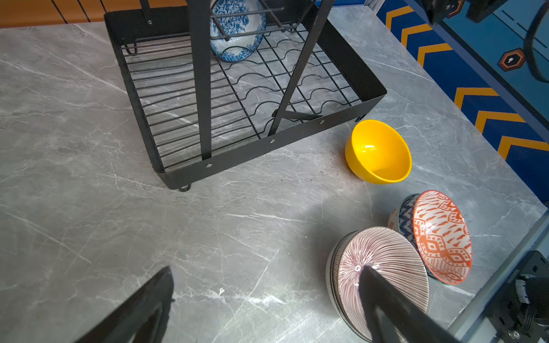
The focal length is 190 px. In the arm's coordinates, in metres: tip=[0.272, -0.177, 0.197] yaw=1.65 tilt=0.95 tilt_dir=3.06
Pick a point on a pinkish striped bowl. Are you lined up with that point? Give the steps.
Pinkish striped bowl: at (374, 247)
Spot straight below the gripper: (235, 274)
Gap right in the image ≈ 0.183 m
Gap up in the image ≈ 0.030 m
Image right, in the arm's axes = (cos(yaw), sin(yaw)) = (cos(1.65), sin(1.65)) = (-0.079, 0.997)
Image up, in the arm's axes = (-sin(yaw), cos(yaw)) = (-0.997, -0.079)
Move = gap right × image right + gap up × image up = 0.183 × (-0.079, 0.997) + 0.030 × (-0.997, -0.079) = (-0.044, 0.180) m
New position = tip + move = (0.272, -0.177) + (-0.044, 0.180) = (0.228, 0.003) m
Distance to move = √((-0.044)² + 0.180²) = 0.185 m
Lined up (within 0.02 m)? 0.185 ≥ 0.02, so no
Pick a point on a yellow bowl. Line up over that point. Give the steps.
Yellow bowl: at (378, 156)
Spot straight below the gripper: (235, 274)
Gap right in the image ≈ 0.255 m
Gap up in the image ≈ 0.184 m
Image right, in the arm's axes = (cos(yaw), sin(yaw)) = (cos(1.65), sin(1.65)) = (-0.079, 0.997)
Image up, in the arm's axes = (-sin(yaw), cos(yaw)) = (-0.997, -0.079)
Move = gap right × image right + gap up × image up = 0.255 × (-0.079, 0.997) + 0.184 × (-0.997, -0.079) = (-0.204, 0.240) m
New position = tip + move = (0.272, -0.177) + (-0.204, 0.240) = (0.068, 0.063) m
Distance to move = √((-0.204)² + 0.240²) = 0.315 m
Lined up before the move (within 0.02 m)? 0.315 ≥ 0.02, so no
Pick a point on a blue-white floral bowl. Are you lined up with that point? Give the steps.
Blue-white floral bowl: at (233, 50)
Spot straight below the gripper: (235, 274)
Gap right in the image ≈ -0.032 m
Gap up in the image ≈ 0.383 m
Image right, in the arm's axes = (cos(yaw), sin(yaw)) = (cos(1.65), sin(1.65)) = (-0.079, 0.997)
Image up, in the arm's axes = (-sin(yaw), cos(yaw)) = (-0.997, -0.079)
Move = gap right × image right + gap up × image up = -0.032 × (-0.079, 0.997) + 0.383 × (-0.997, -0.079) = (-0.379, -0.062) m
New position = tip + move = (0.272, -0.177) + (-0.379, -0.062) = (-0.107, -0.239) m
Distance to move = √((-0.379)² + (-0.062)²) = 0.384 m
Lined up (within 0.02 m)? 0.384 ≥ 0.02, so no
